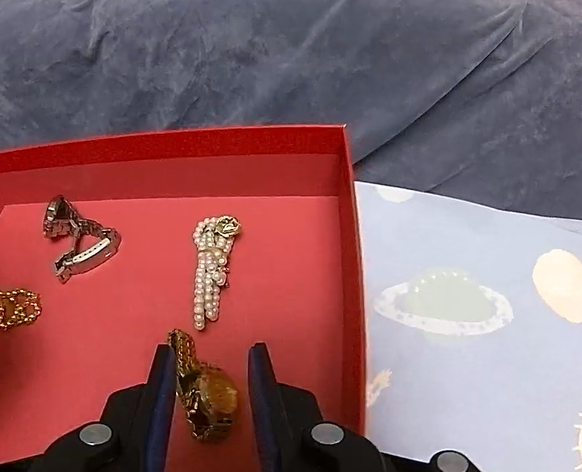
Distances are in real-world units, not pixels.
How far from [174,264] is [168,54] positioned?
19.92 inches

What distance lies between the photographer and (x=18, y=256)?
0.712ft

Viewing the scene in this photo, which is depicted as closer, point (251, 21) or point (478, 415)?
point (478, 415)

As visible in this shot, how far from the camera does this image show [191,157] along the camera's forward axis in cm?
21.6

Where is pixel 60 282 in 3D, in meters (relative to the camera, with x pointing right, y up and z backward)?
(-0.128, -0.026, -0.205)

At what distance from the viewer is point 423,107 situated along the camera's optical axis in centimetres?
58.5

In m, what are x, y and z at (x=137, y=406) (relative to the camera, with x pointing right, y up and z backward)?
(-0.033, -0.038, -0.081)

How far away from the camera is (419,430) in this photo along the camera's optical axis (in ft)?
0.510

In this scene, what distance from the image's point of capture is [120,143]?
209 mm

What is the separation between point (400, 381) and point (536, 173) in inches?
23.04

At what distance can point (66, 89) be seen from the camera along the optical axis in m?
0.650

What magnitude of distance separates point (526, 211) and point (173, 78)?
2.054ft

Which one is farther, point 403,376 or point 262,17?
point 262,17

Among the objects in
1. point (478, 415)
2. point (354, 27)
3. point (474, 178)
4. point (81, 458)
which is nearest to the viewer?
point (81, 458)

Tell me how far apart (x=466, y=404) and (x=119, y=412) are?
0.483 feet

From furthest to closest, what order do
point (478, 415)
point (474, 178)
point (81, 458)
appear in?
point (474, 178) → point (478, 415) → point (81, 458)

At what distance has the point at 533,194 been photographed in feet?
2.000

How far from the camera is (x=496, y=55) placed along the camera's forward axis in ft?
1.739

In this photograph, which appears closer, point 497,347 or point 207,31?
point 497,347

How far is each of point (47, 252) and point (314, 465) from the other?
21.6cm

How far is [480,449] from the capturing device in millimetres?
149

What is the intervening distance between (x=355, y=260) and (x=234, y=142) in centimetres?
9.4

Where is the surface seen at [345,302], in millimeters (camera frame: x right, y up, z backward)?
(25, -29, -183)
